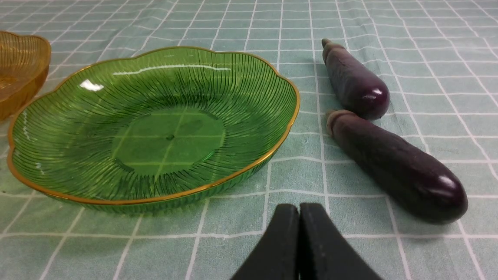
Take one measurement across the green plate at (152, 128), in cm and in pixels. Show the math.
True span ~ 23.8 cm
Edge pixels: (8, 162), (300, 100)
Apparent span = sqrt((300 - 8)**2 + (162 - 100)**2) = 299 px
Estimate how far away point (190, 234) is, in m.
0.292
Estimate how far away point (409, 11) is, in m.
0.667
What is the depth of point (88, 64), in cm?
53.5
